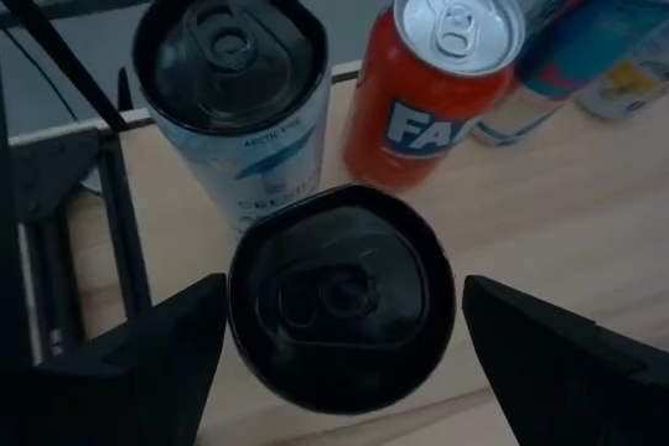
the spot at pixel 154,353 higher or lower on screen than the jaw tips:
Lower
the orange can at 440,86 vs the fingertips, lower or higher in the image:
Higher
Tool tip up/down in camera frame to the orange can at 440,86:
Up
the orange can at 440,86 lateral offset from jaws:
Right by 0.038 m
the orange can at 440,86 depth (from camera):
0.160 m
